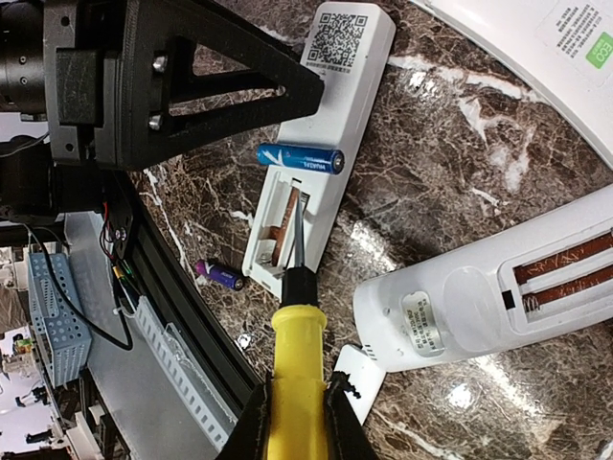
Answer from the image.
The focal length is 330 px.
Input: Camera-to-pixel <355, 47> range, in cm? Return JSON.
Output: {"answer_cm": 12.4}
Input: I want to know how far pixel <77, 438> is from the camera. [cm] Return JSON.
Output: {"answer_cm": 61.7}
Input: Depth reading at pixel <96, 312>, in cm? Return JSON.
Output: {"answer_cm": 44.4}
